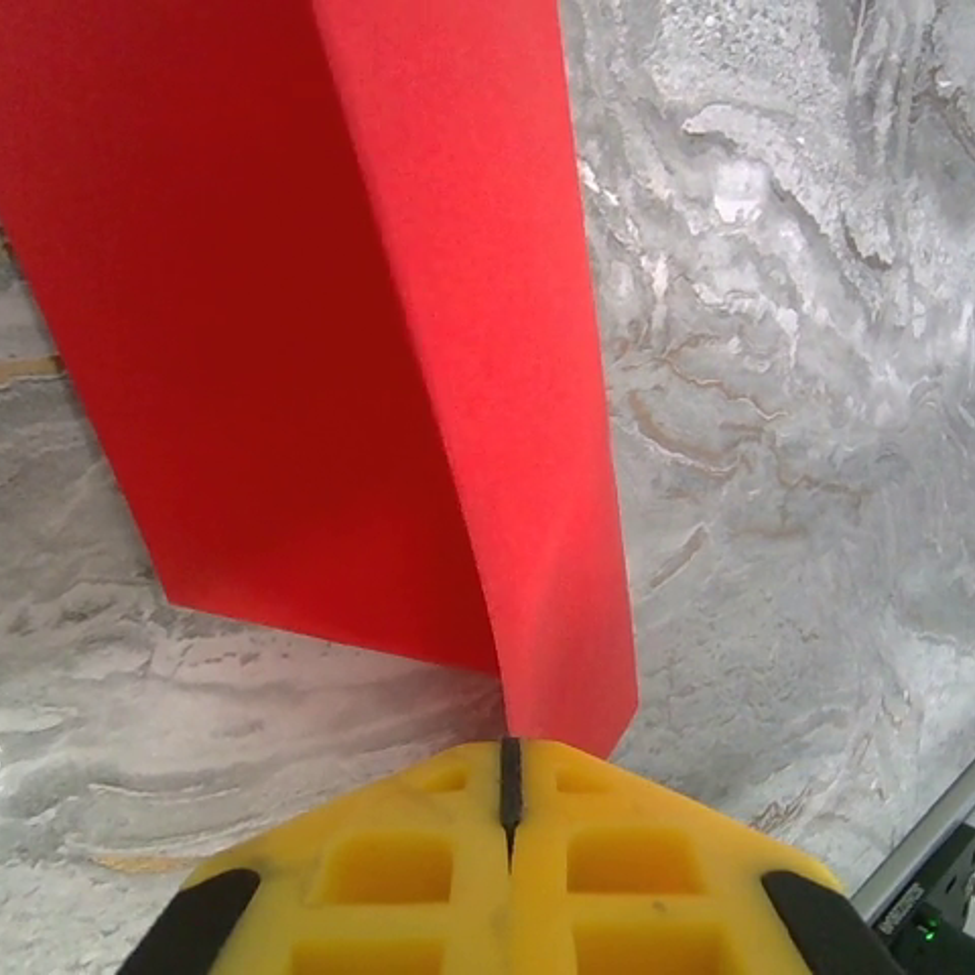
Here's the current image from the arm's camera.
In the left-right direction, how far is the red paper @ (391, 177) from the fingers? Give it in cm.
left 1.1 centimeters
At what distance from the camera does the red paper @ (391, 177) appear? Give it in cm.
7.3 centimeters
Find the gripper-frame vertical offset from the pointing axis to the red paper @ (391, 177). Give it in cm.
up 6.6 centimeters
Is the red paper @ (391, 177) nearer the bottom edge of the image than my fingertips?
no
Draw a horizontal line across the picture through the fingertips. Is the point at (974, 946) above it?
no
